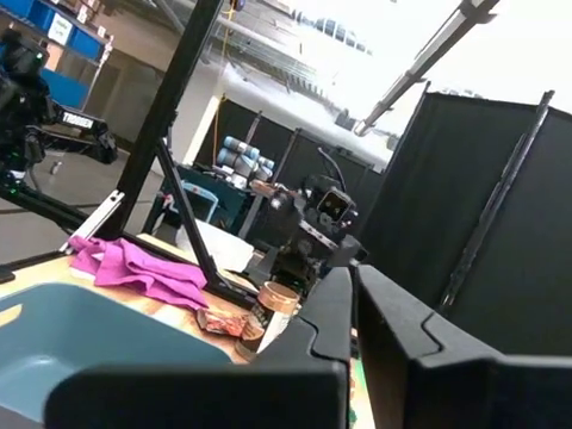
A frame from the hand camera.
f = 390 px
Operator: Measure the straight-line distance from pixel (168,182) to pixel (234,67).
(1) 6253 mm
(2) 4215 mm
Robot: 2
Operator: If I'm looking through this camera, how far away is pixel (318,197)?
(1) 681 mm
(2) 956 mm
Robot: 1
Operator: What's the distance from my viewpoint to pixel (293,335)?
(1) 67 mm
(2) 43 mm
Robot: 1
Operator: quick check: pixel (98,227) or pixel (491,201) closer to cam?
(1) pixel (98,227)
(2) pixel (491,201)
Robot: 1
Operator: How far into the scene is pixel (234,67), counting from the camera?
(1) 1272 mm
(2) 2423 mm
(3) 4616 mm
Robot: 3
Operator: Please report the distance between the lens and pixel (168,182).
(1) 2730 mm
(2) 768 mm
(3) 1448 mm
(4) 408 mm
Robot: 2
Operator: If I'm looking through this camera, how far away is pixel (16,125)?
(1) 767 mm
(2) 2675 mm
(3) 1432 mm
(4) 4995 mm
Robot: 1
